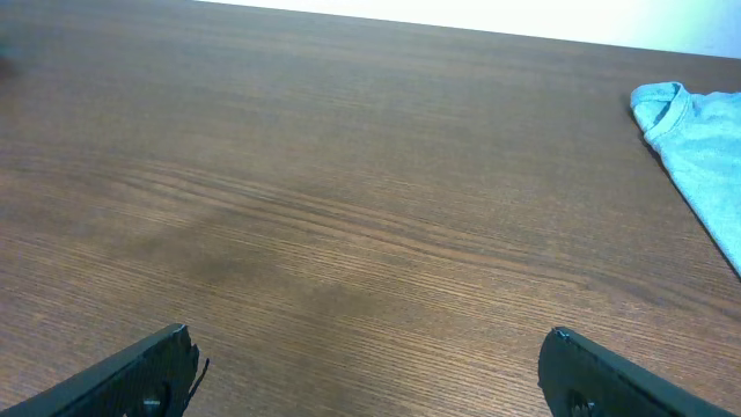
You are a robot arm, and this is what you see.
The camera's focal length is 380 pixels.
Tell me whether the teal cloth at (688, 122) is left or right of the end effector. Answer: Right.
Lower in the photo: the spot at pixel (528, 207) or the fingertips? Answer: The fingertips.
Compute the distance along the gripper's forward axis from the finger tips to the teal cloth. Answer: 0.306m.
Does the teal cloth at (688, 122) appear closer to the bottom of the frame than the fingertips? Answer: No.
